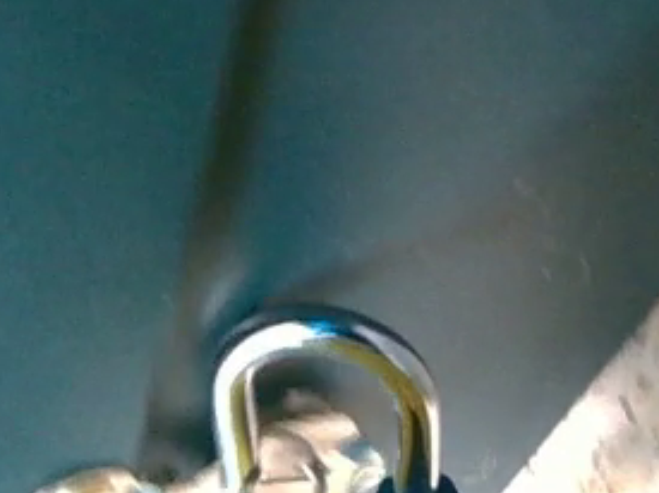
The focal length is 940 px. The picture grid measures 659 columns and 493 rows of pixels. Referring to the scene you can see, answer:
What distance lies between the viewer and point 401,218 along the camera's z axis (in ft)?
0.256

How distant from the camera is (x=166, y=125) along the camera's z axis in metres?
0.062

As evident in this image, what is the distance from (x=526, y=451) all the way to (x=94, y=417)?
2.60 inches

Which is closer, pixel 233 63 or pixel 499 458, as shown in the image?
pixel 233 63

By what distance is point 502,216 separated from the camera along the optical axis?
82 millimetres

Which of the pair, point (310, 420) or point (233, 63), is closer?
point (233, 63)

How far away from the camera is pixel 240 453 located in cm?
8.9

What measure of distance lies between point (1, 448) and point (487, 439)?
6.1 cm

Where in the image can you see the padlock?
(327, 379)

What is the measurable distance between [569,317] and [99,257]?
0.053 meters

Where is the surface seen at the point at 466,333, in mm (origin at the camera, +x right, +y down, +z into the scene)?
(14, 9, 96)

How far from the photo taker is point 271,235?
74 millimetres

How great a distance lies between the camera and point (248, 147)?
0.218 ft

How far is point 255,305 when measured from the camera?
0.265 ft

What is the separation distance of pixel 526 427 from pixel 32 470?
63 millimetres

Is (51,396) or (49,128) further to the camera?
(51,396)

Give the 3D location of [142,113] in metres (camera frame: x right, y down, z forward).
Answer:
(-0.012, -0.008, 0.061)

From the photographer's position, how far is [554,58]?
0.069 metres
